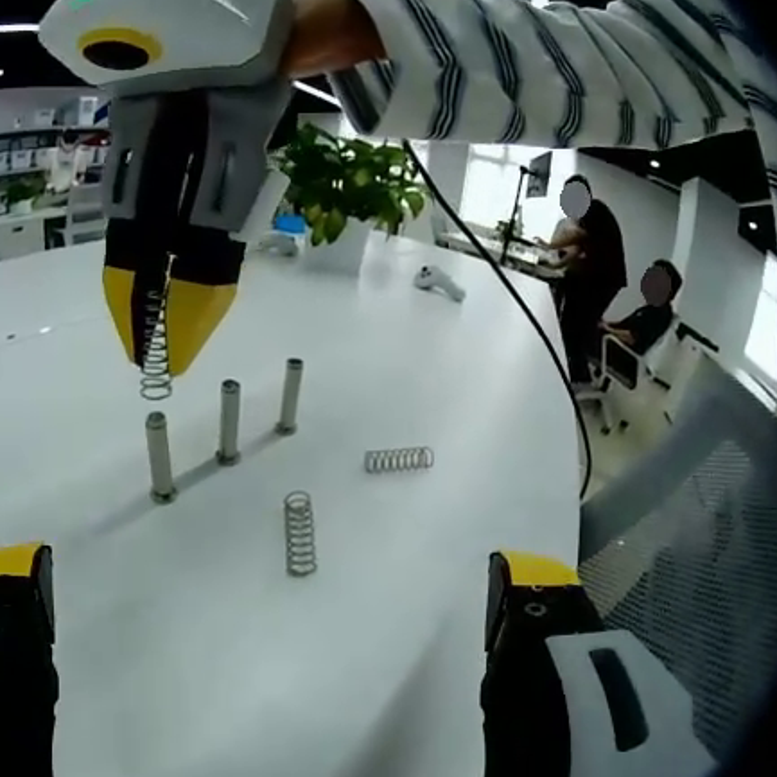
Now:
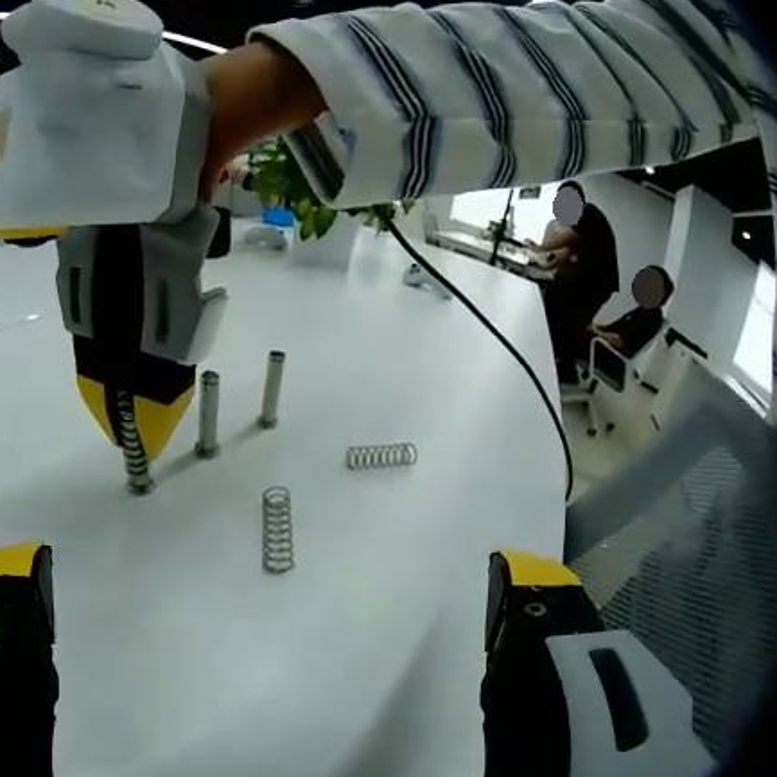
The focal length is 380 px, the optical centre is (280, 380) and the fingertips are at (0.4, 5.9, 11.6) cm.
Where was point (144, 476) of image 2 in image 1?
[167, 484]
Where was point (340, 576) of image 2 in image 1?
[359, 578]
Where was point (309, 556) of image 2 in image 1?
[329, 560]
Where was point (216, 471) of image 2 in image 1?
[236, 477]
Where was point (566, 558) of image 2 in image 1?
[581, 556]
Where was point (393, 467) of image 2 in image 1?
[411, 470]
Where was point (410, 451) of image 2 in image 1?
[426, 454]
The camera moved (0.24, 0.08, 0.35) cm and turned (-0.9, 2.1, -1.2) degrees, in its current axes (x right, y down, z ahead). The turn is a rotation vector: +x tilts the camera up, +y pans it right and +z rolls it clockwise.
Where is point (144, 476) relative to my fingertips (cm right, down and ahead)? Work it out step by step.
Match in image 1: (167, 484)
Lens distortion: small
With the camera's turn undone = (167, 484) rotated by (0.9, -2.1, 1.2) degrees = (150, 476)
Shift in x = 150 - 144 = 6 px, too small to triangulate
Depth by eye ≈ 20.3 cm
Right of the camera ≈ -7.8 cm
Down from the camera ≈ 5.5 cm
From the fingertips = (right, down, depth) - fingertips = (-7.8, 5.5, 20.3) - (0.4, 5.9, 11.6) = (-8.2, -0.4, 8.7) cm
Would the fingertips close on that exact spot? no
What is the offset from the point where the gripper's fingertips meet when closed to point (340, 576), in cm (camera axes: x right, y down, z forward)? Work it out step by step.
Match in image 1: (359, 578)
Lens distortion: too large to triangulate
Depth by eye ≈ 17.7 cm
Right of the camera ≈ 3.1 cm
Down from the camera ≈ 10.2 cm
From the fingertips = (right, down, depth) - fingertips = (3.1, 10.2, 17.7) - (0.4, 5.9, 11.6) = (2.7, 4.3, 6.1) cm
Would the fingertips close on that exact spot? no
